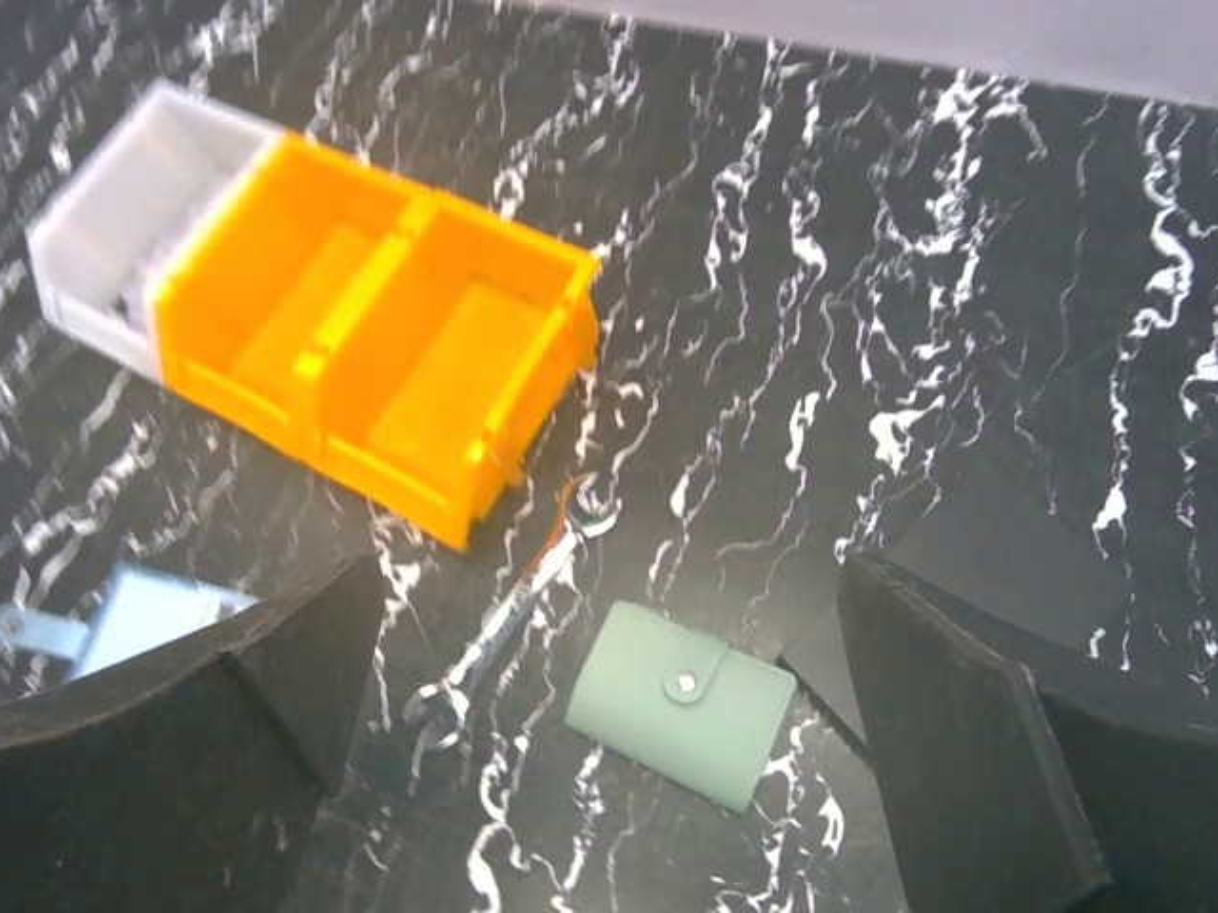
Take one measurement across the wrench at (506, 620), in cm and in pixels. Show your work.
Actual size ≈ 18.3 cm
Edges: (419, 739), (607, 483)
Size in the image = √((607 − 419)² + (739 − 483)²) = 318 px
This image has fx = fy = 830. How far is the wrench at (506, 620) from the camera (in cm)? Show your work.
Distance from the camera = focal length × actual size / size in the image = 830 × 18.3 / 318 = 47.8 cm
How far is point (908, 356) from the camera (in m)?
0.510
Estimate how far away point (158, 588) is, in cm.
50.9
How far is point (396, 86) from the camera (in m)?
0.648
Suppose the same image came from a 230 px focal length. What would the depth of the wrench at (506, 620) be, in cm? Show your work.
Distance from the camera = focal length × actual size / size in the image = 230 × 18.3 / 318 = 13.2 cm
